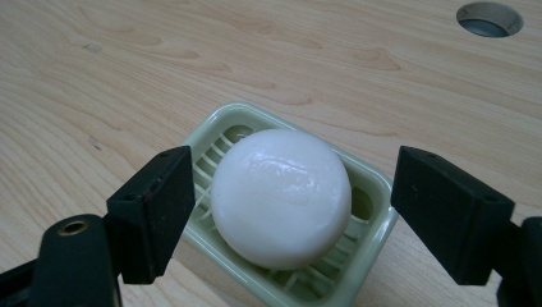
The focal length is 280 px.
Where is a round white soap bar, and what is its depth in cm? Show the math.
Position in the image: (281, 196)
Edge pixels: (281, 129), (281, 269)
Size in the image = 269 − 129 = 140 px
Real size ≈ 6.4 cm
Distance = focal length × real size / size in the image = 280 × 6.4 / 140 = 12.8 cm
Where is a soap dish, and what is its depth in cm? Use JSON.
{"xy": [324, 284], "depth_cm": 12.4}
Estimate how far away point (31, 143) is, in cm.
22.4
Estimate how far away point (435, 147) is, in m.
0.18
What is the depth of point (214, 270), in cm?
15.8
